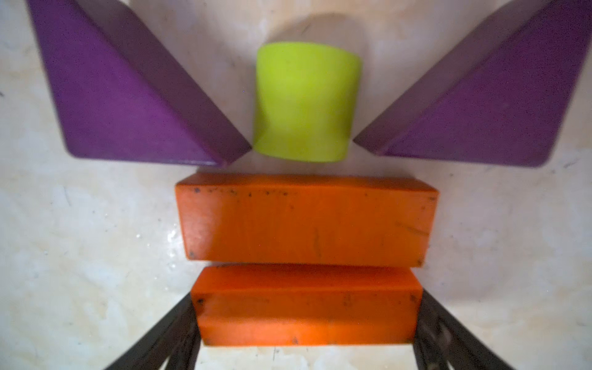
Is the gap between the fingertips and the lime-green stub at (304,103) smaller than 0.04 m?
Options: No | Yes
No
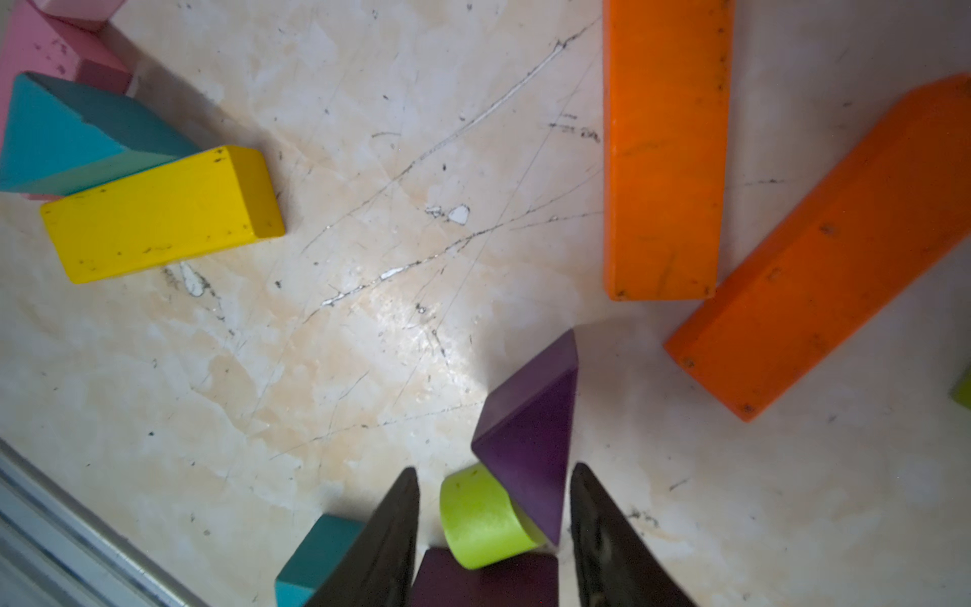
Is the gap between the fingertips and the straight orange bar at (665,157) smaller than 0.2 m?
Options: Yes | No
Yes
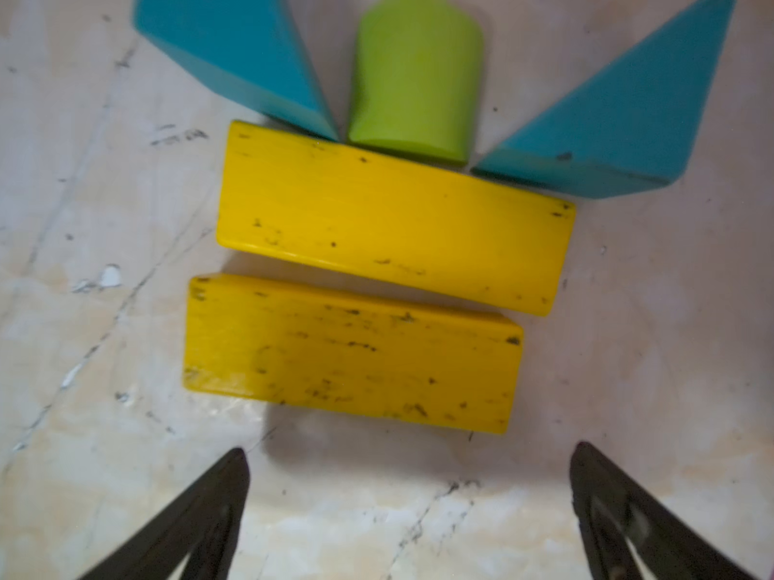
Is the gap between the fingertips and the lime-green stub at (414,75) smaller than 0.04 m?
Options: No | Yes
No
